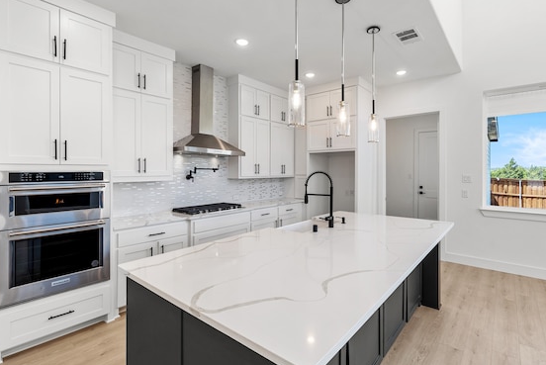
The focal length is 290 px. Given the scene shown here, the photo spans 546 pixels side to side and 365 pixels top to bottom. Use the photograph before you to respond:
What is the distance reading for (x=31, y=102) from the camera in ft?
7.23

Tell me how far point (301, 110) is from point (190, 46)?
6.65 ft

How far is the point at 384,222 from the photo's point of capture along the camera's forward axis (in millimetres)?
2618

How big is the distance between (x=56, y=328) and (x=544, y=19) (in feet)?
19.4

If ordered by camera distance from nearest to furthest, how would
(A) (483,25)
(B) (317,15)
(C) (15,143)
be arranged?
(C) (15,143), (B) (317,15), (A) (483,25)

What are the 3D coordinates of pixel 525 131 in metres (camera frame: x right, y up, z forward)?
(3.34, 0.68, 3.62)

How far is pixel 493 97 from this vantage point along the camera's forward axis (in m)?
3.79

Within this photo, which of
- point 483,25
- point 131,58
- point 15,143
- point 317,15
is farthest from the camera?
point 483,25

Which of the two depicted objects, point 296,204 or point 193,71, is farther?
point 296,204

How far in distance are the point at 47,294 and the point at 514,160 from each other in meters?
5.32

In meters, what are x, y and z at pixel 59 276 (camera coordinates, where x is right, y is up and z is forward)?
(-1.66, -0.74, 2.32)

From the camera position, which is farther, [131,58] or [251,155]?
[251,155]

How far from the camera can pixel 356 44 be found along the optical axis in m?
3.09

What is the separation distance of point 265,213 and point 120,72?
2463 mm

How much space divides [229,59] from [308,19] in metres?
1.34

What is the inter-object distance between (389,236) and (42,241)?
8.47 feet

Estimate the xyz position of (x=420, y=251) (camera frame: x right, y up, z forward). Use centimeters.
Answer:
(88, -41, 165)

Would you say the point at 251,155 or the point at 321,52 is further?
the point at 251,155

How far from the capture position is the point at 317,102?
15.3 ft

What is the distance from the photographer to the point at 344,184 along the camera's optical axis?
517cm

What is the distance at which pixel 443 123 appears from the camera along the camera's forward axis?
161 inches

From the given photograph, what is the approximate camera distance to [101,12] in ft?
8.24

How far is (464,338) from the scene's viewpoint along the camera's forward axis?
2212mm
